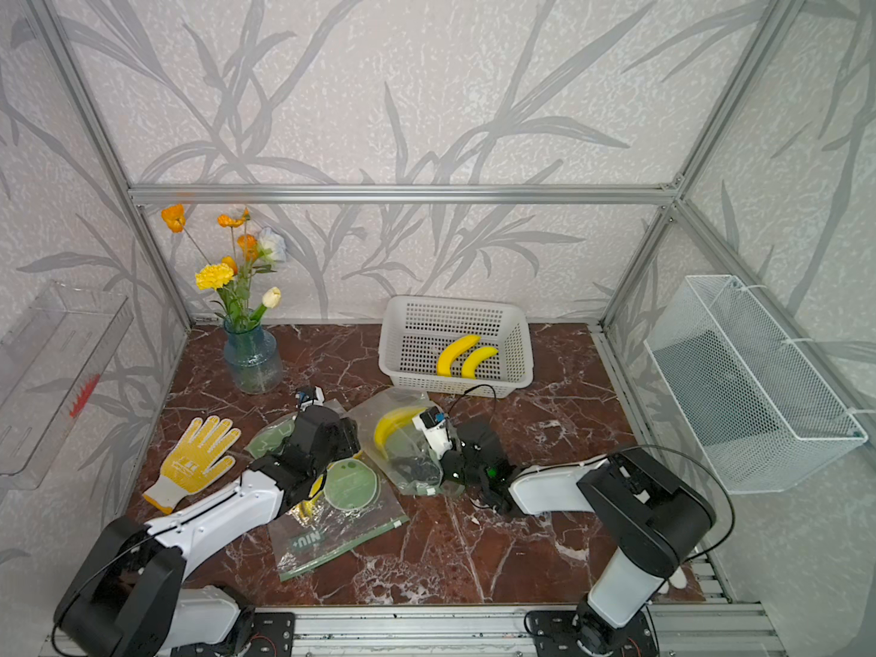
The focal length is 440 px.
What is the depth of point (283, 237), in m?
1.030
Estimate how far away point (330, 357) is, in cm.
115.7
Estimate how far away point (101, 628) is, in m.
0.419
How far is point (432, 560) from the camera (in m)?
0.834
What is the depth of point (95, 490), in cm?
88.5
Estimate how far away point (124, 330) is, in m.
0.788
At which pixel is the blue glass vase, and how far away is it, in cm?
(252, 359), 100.0 cm
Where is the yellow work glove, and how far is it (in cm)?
(199, 459), 95.8 cm
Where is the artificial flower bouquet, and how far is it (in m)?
(231, 278), 0.880 m
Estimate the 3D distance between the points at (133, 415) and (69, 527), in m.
0.275
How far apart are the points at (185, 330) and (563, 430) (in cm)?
103.5
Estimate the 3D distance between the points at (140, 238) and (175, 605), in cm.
85.2
